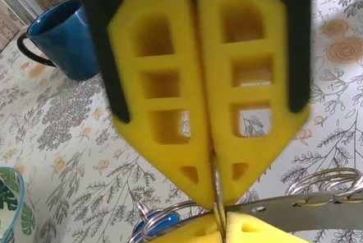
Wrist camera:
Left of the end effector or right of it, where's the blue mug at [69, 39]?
Left for the blue mug at [69, 39].

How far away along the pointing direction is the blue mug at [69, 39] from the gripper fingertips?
Estimated 341 mm.

